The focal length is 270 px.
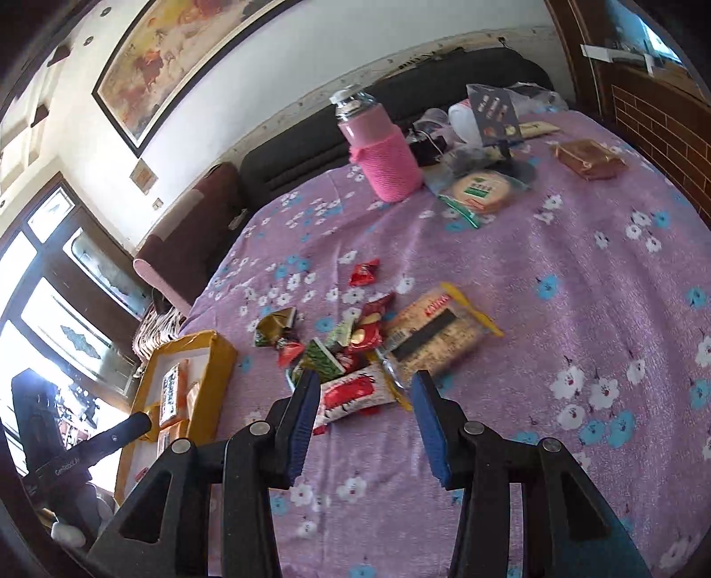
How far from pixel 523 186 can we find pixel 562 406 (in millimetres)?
262

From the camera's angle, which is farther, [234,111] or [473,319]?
[234,111]

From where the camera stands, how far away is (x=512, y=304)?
20.9 centimetres

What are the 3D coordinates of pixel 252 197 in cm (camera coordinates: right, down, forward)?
(-71.0, -69.6, 155.7)

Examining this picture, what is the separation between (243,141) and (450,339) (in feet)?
6.442

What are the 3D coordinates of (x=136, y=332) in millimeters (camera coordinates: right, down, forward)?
(-2404, 277, 2161)

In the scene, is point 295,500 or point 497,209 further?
point 497,209

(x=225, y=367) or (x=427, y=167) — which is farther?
(x=427, y=167)

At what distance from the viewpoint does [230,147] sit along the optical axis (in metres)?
1.553

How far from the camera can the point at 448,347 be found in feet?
0.652

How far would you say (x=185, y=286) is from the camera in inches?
50.02

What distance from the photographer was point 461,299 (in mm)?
229

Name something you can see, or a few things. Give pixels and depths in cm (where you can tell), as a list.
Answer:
- red-and-white packet (350, 392): 21.0 cm
- brown box (587, 158)
- round cracker pack (481, 189): 29.6 cm
- pink-sleeved bottle (385, 146): 32.3 cm

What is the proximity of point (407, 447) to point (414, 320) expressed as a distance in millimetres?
104

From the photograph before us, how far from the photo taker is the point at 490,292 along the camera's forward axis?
226 mm

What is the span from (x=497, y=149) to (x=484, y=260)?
214 mm

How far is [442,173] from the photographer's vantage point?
0.374m

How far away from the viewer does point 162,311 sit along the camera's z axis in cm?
185.4
